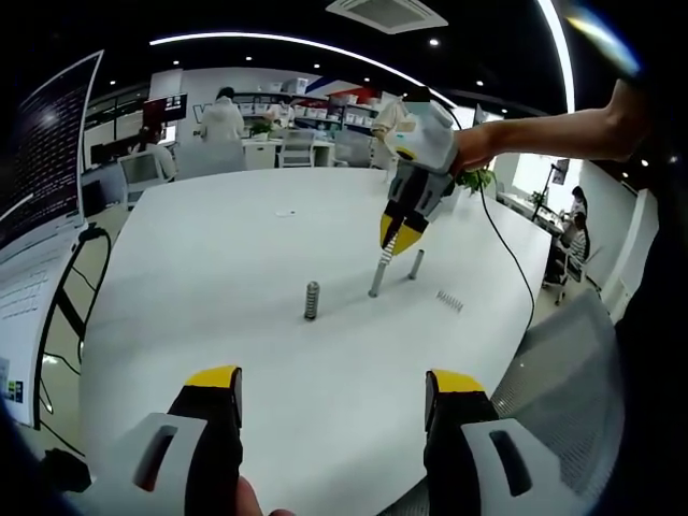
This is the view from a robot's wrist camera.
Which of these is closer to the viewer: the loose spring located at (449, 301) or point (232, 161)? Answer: the loose spring located at (449, 301)
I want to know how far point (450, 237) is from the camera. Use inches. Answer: around 25in
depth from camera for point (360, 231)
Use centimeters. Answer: around 55cm
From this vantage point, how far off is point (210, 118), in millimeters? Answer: around 1712mm
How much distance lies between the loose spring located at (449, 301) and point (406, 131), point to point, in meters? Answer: around 0.30m
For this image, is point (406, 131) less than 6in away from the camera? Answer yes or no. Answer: no
